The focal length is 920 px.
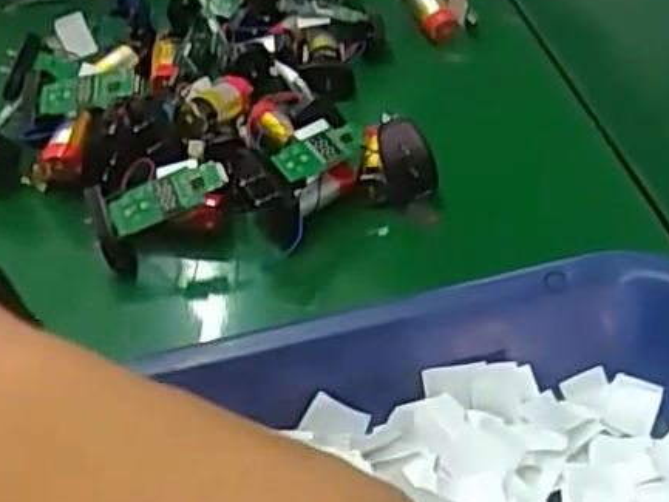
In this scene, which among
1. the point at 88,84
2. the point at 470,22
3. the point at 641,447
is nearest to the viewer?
the point at 641,447

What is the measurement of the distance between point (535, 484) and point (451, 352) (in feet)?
0.150

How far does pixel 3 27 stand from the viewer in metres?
0.516

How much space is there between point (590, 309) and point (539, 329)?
18 millimetres

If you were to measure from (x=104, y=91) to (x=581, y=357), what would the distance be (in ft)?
0.701

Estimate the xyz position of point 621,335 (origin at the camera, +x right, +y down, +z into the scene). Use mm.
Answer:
(91, 27, 290)

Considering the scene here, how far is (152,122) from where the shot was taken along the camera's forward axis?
374mm

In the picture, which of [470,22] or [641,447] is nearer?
[641,447]

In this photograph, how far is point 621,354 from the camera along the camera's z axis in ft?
0.951

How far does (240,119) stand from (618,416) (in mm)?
196

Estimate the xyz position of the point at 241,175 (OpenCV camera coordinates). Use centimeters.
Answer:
(-3.4, -2.9, 34.8)

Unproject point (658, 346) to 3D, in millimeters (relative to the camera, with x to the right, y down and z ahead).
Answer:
(101, 30, 283)

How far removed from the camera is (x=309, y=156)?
0.347 m

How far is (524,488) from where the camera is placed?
0.876 feet

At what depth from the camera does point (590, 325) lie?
292 millimetres

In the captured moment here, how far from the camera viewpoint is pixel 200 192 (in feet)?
1.138

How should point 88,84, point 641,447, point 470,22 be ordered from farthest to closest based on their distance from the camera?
point 470,22
point 88,84
point 641,447

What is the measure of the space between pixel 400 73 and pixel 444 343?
198mm

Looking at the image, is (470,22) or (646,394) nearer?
(646,394)

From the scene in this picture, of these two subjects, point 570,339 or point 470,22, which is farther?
point 470,22

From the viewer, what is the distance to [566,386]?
0.293m

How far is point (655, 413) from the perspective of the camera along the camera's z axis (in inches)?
11.14

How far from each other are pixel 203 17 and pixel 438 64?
11.5 centimetres
